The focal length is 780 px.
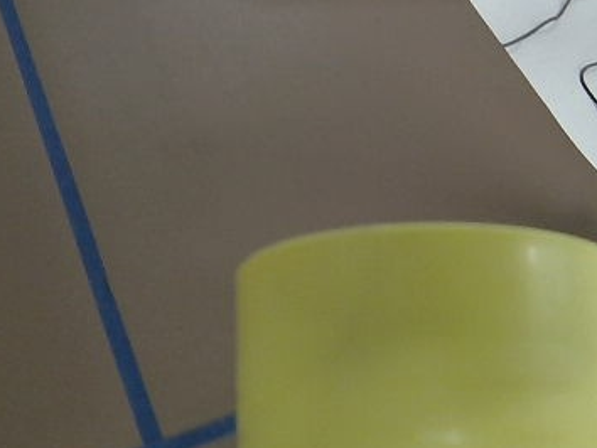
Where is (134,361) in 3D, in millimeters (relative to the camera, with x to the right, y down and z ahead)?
(-84, 70, 414)

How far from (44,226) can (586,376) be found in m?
0.375

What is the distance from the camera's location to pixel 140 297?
1.428 feet

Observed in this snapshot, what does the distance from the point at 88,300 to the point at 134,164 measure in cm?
9.7

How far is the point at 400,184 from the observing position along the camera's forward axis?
0.542 m

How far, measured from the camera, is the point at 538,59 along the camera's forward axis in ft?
2.860

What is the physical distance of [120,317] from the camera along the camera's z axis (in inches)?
16.75

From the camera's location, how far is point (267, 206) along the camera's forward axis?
49.6 cm

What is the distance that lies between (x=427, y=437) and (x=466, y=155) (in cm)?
49.1

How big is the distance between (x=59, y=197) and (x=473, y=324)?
1.251 ft

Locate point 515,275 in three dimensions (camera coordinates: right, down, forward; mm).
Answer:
(31, 7, 110)

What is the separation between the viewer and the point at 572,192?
23.38 inches

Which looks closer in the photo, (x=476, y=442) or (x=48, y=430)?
(x=476, y=442)

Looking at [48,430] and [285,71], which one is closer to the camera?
[48,430]

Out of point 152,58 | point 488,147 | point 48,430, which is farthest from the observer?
point 488,147

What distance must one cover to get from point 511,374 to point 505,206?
18.56 inches

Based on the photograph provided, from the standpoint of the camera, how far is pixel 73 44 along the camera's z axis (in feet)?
1.713

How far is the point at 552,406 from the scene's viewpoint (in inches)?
4.34

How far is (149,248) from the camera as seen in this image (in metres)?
0.453

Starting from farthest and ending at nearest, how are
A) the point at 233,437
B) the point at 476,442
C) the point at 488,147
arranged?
the point at 488,147
the point at 233,437
the point at 476,442

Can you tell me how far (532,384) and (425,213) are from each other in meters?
0.431

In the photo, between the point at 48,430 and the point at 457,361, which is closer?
the point at 457,361

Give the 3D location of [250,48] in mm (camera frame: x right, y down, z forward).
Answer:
(-35, -130, 573)
